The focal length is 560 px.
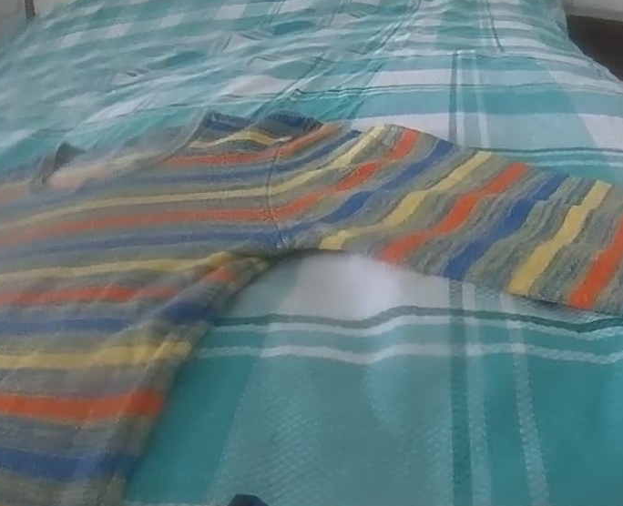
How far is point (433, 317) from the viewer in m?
0.217

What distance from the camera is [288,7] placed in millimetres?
1309

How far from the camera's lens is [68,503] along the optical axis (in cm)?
15.8

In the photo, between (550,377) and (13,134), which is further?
(13,134)

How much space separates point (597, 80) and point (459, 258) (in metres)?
0.391

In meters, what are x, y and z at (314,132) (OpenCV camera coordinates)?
(0.000, -0.087, 0.398)

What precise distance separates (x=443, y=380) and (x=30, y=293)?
0.231 metres

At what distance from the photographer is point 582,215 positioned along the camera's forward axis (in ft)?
0.858

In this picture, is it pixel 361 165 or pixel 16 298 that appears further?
pixel 361 165

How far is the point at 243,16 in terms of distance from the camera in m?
1.310

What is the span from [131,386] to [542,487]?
15.0 cm

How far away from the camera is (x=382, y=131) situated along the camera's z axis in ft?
1.220

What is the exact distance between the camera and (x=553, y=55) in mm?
656

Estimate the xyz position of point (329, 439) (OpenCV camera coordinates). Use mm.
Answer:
(4, 59, 171)

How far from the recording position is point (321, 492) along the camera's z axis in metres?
0.153

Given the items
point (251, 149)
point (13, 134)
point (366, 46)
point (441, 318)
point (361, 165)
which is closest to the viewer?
point (441, 318)

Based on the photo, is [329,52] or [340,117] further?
[329,52]

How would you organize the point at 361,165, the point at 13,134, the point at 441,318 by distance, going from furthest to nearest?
the point at 13,134 > the point at 361,165 > the point at 441,318

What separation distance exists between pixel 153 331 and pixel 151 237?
9.8cm

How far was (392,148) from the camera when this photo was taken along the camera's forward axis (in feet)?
1.163

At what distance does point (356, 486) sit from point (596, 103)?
39.7 centimetres

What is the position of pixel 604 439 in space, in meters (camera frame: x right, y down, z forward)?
(0.090, 0.057, 0.148)

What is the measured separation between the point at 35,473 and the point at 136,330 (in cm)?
7.8
